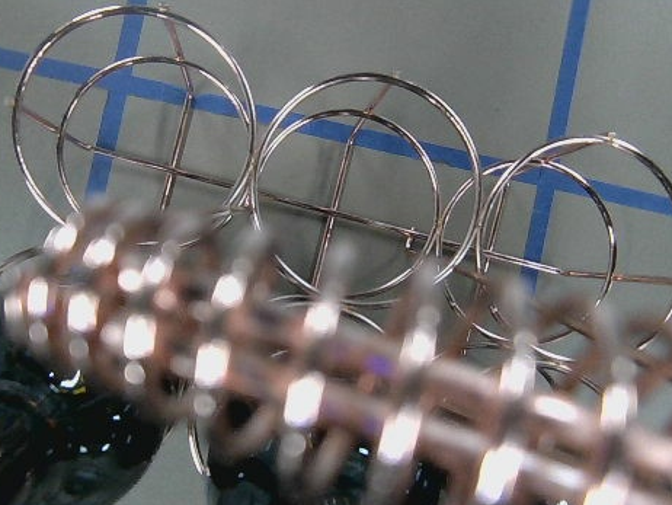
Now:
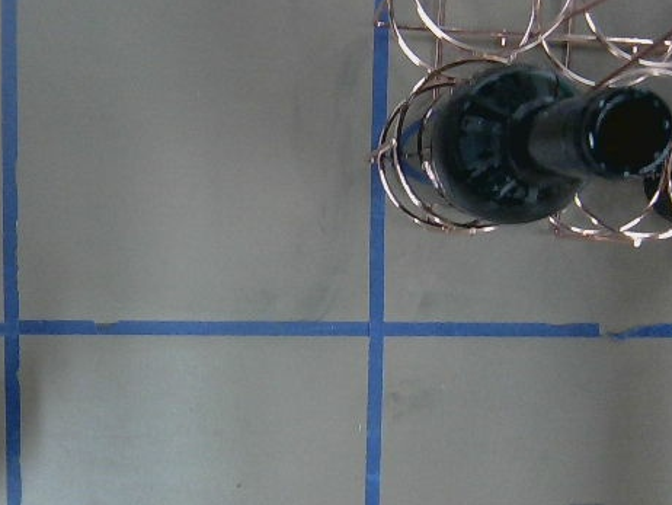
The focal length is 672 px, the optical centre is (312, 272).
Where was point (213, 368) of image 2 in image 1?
out of view
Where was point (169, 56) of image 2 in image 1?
out of view
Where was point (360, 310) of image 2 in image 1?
hidden
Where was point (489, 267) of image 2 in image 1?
[185, 476]
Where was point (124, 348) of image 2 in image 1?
out of view
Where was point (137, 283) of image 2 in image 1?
out of view
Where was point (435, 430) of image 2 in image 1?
out of view
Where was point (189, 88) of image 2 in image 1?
out of view
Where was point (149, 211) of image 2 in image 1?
out of view
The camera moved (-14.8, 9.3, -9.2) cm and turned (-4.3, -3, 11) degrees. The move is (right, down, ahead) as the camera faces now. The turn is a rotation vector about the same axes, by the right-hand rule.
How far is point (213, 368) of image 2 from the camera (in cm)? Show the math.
Same point in image 1: out of view, so can't triangulate
Estimated depth ≈ 45.5 cm
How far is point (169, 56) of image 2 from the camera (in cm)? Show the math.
Same point in image 1: out of view, so can't triangulate
Estimated depth ≈ 43.9 cm
